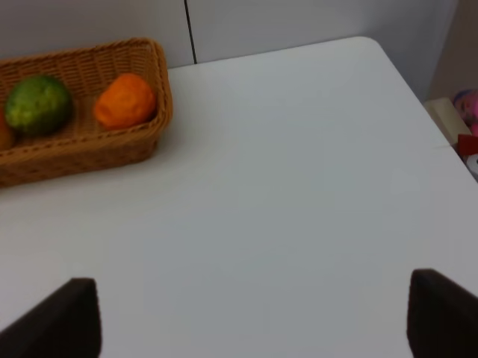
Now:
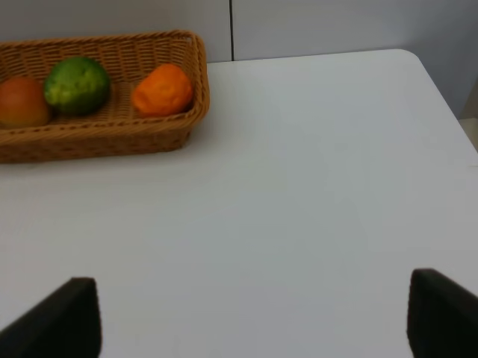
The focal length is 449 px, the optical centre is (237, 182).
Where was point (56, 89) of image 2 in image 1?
[16, 110]
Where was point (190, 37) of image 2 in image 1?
[148, 44]
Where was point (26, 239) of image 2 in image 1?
[0, 266]
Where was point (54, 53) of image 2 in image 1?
[12, 74]
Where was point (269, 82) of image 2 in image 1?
[233, 82]
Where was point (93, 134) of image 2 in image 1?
[57, 153]
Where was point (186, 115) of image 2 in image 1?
[150, 124]
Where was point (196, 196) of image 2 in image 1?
[169, 204]
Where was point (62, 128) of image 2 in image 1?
[25, 150]
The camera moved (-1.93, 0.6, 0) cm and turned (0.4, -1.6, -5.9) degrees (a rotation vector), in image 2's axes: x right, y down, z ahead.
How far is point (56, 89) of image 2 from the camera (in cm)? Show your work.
Match in image 1: (16, 110)
Lens distortion: small
Corrected for the turn = (16, 110) rotated by (-0.4, 1.6, 5.9) degrees = (40, 93)
Parallax in x = 40 - 56 = -16 px
Pixels from centre = 40 - 237 = -197 px
Depth = (focal length * move right - pixels from centre * move ahead) / parallax = (449 * (-1.93) - (-197) * 0) / (-16) = (-866.57 - 0) / (-16) = -866.57 / (-16) = 54.2 cm
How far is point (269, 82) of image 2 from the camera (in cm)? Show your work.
Match in image 1: (233, 82)
Lens distortion: small
Corrected for the turn = (233, 82) rotated by (-0.4, 1.6, 5.9) degrees = (256, 86)
Parallax in x = 256 - 269 = -13 px
Pixels from centre = 256 - 237 = 19 px
Depth = (focal length * move right - pixels from centre * move ahead) / parallax = (449 * (-1.93) - 19 * 0) / (-13) = (-866.57 - 0) / (-13) = -866.57 / (-13) = 66.7 cm
